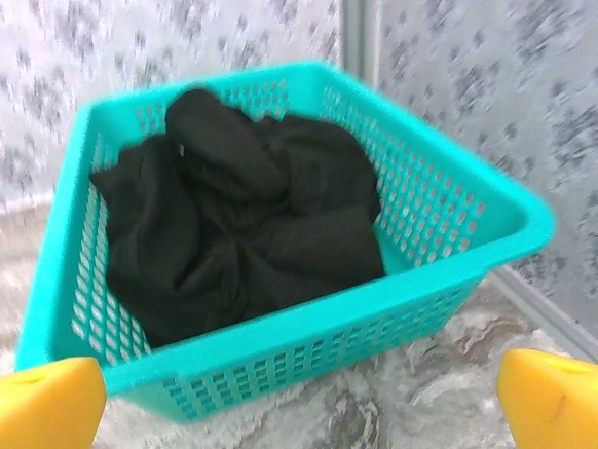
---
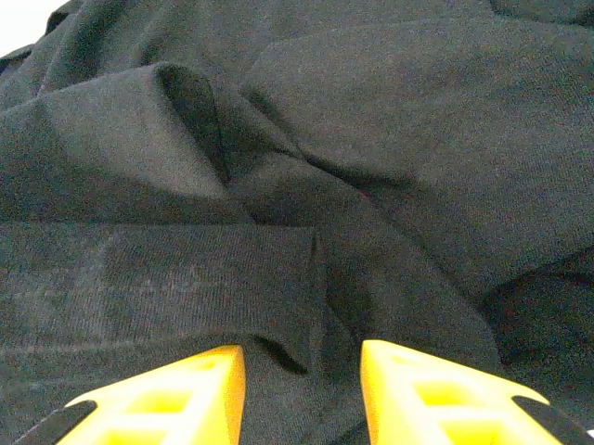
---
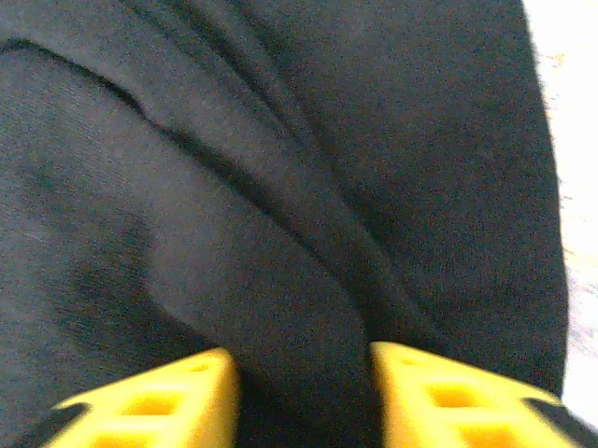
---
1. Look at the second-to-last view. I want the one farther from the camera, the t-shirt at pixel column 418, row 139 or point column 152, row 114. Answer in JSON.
{"estimate": "t-shirt at pixel column 418, row 139"}
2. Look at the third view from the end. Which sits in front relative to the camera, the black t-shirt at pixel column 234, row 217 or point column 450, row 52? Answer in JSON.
{"estimate": "black t-shirt at pixel column 234, row 217"}
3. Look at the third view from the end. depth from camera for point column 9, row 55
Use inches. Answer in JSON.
{"estimate_in": 15.6}
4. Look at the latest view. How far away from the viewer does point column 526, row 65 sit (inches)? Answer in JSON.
{"estimate_in": 3.5}
